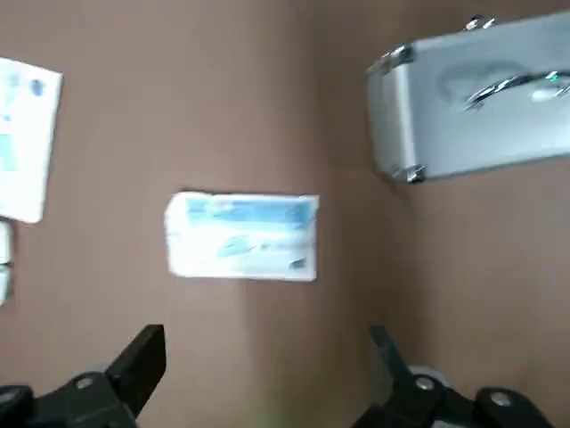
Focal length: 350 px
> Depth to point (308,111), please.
0.538 m
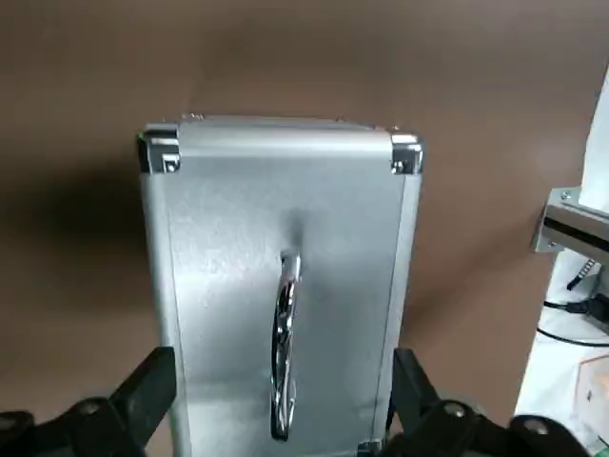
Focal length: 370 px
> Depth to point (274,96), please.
0.330 m
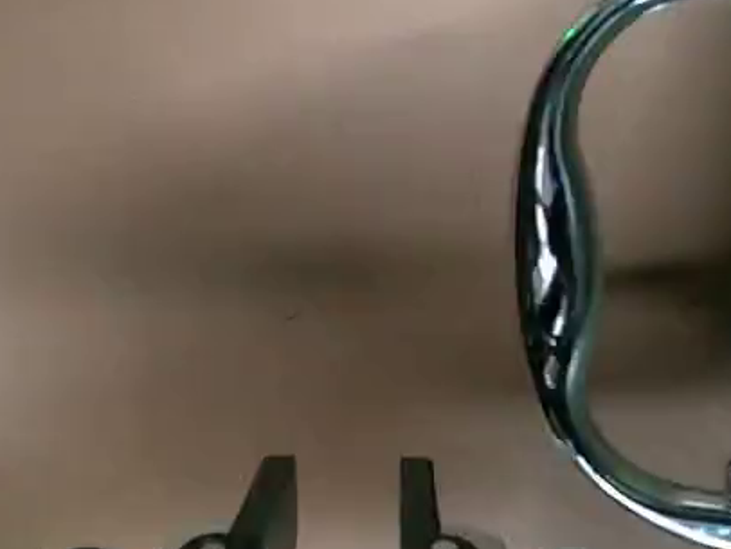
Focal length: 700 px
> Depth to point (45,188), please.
0.339 m
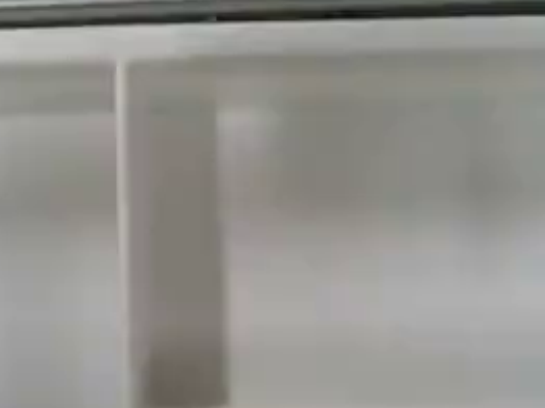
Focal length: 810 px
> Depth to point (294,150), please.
0.176 m
